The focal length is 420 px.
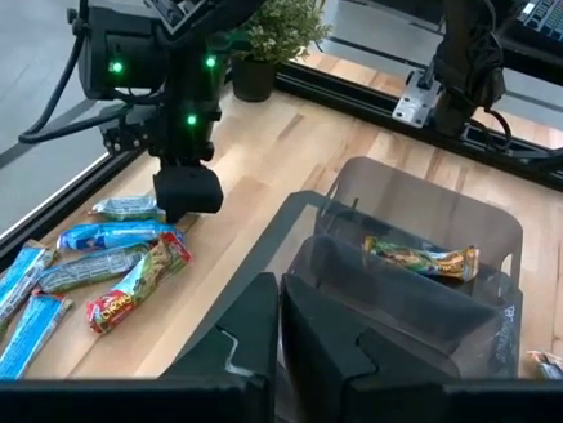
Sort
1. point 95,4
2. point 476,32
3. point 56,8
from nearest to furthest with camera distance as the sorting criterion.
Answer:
point 95,4, point 476,32, point 56,8

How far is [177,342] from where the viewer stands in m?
0.39

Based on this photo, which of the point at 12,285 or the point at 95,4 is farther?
the point at 12,285

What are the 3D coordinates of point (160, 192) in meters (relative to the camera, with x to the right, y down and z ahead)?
(-0.110, -0.017, 0.370)

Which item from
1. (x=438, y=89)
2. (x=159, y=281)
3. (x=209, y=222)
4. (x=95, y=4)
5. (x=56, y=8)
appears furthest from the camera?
(x=56, y=8)

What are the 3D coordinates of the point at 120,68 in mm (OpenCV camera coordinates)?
(-130, -115, 326)

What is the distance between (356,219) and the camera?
0.54 meters

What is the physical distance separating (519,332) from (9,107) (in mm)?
2219

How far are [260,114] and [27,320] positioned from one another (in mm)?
450

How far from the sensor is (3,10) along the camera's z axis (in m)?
2.53

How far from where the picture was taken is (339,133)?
2.183ft

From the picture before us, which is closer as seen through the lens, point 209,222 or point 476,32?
point 209,222

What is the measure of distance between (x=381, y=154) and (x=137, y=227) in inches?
15.00

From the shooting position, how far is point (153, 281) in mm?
413

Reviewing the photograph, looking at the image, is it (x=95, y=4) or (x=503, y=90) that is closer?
(x=95, y=4)

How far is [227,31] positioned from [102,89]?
0.392 feet

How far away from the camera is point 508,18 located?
2.694 ft

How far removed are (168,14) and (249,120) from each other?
1.068 ft

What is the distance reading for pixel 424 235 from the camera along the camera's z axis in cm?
54.2

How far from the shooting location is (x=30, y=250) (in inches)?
16.34

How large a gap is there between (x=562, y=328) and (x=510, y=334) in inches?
2.63

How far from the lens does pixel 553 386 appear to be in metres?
0.04

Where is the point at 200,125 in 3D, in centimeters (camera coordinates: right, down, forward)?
(-7.8, -8.2, 39.4)
